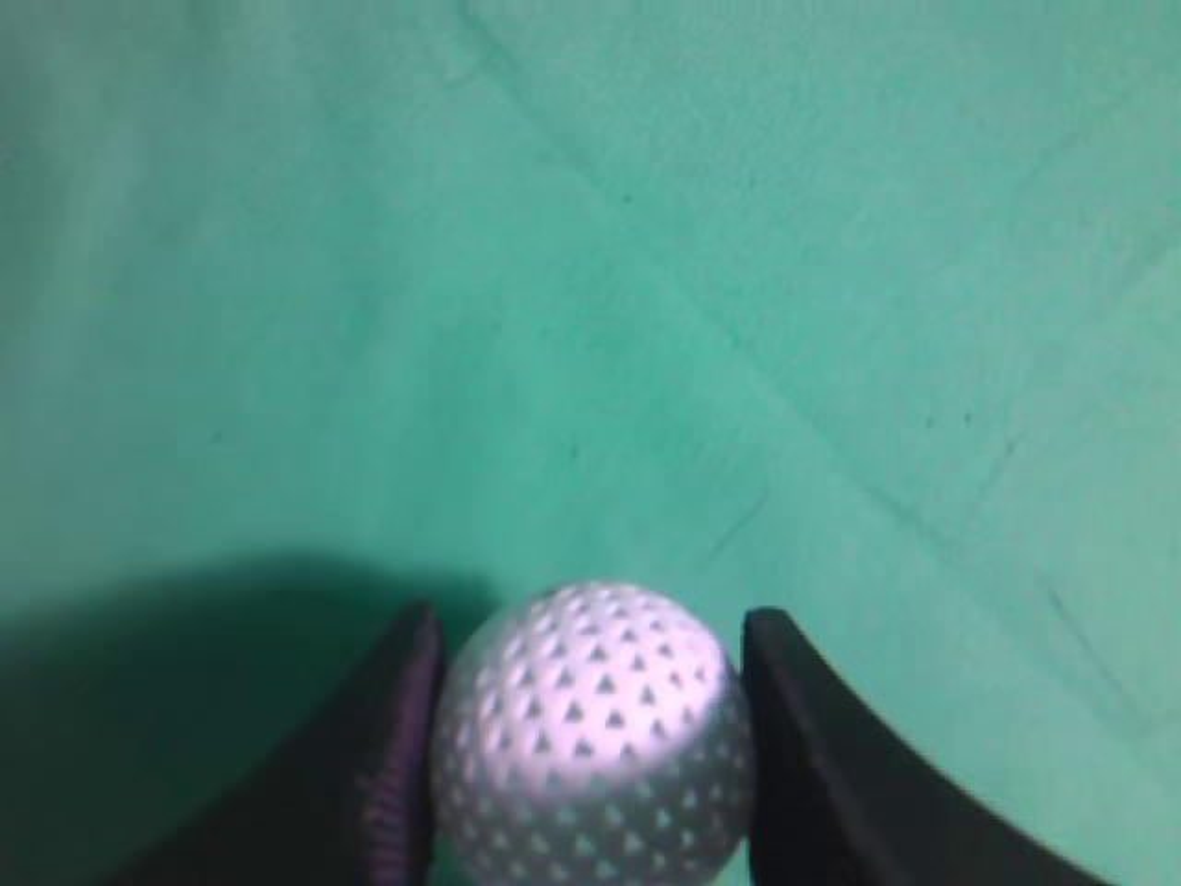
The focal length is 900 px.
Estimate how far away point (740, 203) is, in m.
0.20
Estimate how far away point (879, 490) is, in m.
0.19
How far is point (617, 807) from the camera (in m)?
0.09
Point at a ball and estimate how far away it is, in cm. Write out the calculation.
Pixel: (593, 748)
Opposite edges: (434, 733), (750, 733)
Size in pixels = 750 - 434 = 316 px
Real size ≈ 3.5 cm
Distance from the camera = focal length · real size / size in pixels = 900 · 3.5 / 316 = 10.0 cm
